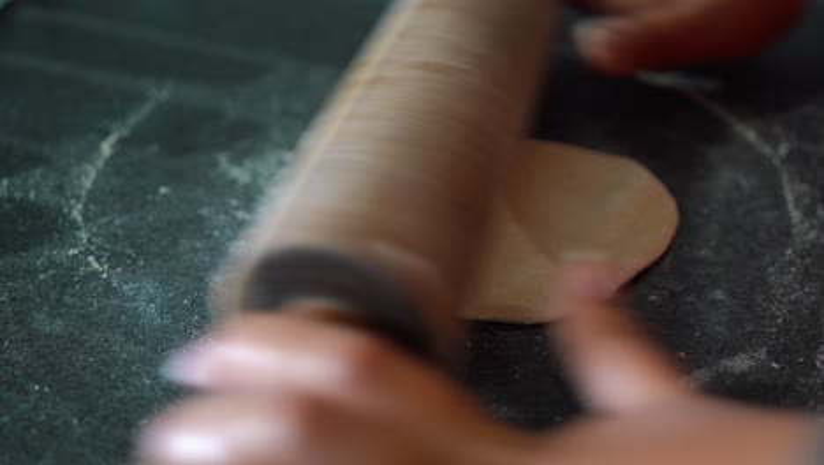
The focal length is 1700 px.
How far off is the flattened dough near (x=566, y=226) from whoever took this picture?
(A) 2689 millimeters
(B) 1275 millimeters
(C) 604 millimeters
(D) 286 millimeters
C
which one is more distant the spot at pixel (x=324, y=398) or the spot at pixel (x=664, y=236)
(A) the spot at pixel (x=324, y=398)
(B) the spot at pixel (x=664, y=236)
B
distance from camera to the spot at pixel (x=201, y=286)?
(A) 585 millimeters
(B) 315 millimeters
A
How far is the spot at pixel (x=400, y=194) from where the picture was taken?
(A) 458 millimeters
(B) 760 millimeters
A
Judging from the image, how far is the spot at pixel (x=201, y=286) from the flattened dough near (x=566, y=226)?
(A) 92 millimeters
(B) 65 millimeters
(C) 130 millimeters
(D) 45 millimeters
C
